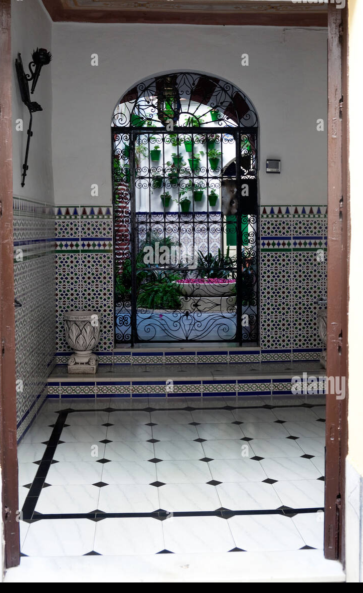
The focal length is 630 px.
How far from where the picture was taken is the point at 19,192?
15.7 feet

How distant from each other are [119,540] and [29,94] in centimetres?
363

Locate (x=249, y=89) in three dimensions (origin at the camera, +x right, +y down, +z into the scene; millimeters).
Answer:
(721, -2181, 6545)

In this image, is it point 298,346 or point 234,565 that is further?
point 298,346

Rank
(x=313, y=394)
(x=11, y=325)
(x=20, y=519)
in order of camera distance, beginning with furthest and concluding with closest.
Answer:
(x=313, y=394)
(x=20, y=519)
(x=11, y=325)

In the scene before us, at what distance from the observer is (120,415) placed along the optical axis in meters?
5.46

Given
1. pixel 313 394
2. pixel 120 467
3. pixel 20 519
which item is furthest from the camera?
pixel 313 394

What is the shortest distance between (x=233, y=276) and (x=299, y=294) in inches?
29.7

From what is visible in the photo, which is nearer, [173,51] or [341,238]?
[341,238]

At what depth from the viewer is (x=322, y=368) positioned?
6.37m

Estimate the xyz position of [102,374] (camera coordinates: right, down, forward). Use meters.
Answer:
(-0.76, 0.75, 6.03)

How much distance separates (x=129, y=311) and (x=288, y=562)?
13.6ft

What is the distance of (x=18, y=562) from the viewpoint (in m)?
2.71

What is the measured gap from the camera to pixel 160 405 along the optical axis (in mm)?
5781

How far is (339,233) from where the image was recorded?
2.68m

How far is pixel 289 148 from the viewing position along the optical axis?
6624 millimetres

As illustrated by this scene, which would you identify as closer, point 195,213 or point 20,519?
point 20,519

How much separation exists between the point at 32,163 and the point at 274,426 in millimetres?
3037

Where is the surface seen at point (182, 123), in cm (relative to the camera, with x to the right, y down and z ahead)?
(1, -188, 673)

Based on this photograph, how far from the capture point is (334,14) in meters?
2.64

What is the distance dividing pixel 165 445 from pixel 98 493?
0.95 m

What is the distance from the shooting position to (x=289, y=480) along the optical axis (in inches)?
158

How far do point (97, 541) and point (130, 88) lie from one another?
472cm
